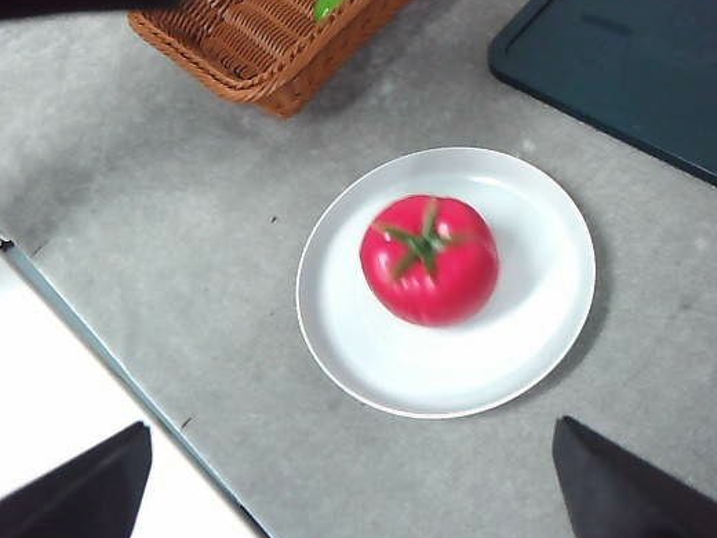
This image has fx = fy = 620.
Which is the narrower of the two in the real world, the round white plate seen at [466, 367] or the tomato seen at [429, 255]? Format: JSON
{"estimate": "tomato"}
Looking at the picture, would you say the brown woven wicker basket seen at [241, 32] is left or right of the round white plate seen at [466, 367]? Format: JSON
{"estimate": "left"}
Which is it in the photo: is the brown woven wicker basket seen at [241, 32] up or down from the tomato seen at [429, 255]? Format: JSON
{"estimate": "up"}
